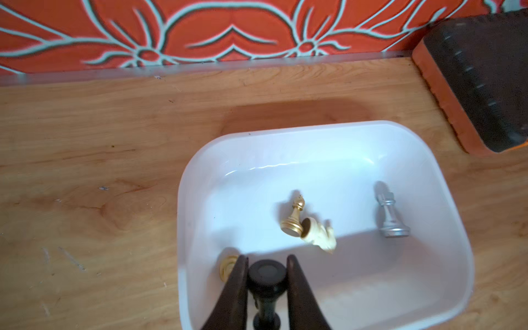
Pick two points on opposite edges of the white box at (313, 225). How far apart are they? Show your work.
Actual size: about 24.8 cm
Opposite edges: (177, 225), (463, 225)
Apparent size = 463 - 177 = 286 px
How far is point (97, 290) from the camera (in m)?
0.17
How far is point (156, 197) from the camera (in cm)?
20.3
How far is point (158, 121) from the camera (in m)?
0.23
